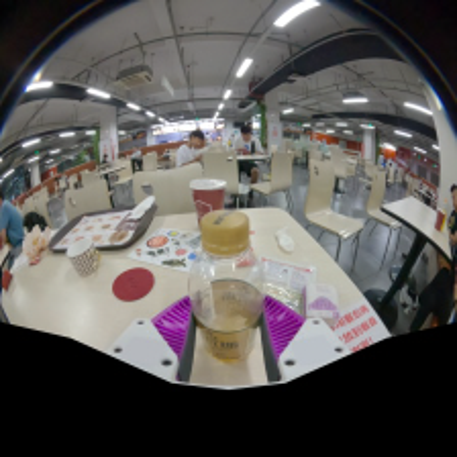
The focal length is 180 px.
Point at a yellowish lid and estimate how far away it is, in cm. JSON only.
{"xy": [223, 231], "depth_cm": 8.7}
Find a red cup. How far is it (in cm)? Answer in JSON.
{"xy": [209, 196], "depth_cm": 40.1}
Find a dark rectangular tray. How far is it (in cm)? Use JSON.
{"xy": [147, 217], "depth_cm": 48.6}
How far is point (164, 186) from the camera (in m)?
0.78
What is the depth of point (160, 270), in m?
0.33
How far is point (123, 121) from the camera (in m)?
5.60
